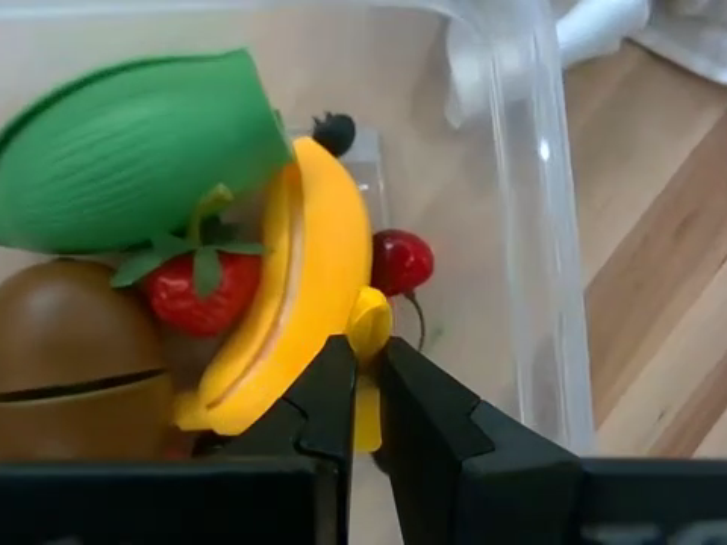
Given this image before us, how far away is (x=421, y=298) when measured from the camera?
191 mm

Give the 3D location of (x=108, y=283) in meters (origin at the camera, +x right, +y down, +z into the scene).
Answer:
(-0.068, 0.003, 0.127)

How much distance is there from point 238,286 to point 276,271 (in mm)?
11

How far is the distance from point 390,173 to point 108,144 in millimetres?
102

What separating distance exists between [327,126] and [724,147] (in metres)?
0.177

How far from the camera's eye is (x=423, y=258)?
16.8cm

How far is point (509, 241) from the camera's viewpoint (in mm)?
200

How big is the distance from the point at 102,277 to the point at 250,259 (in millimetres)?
40

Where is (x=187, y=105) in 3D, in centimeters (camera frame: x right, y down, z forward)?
(-4.4, -4.1, 11.8)

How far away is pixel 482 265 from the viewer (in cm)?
19.7

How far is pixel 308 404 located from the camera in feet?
0.236

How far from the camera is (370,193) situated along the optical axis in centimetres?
18.3

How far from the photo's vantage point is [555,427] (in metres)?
0.207

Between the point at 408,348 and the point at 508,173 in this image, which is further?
the point at 508,173

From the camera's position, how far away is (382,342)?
0.109 meters

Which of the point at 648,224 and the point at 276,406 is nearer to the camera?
the point at 276,406

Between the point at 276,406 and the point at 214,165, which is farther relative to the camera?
the point at 214,165

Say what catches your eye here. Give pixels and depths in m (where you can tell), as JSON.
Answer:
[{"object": "small red berry", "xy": [403, 261], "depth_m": 0.166}, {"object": "brown ball", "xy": [61, 364], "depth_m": 0.116}, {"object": "banana", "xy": [296, 288], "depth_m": 0.132}, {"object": "clear tupperware", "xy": [530, 227]}, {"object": "strawberry", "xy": [202, 288], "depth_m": 0.127}]
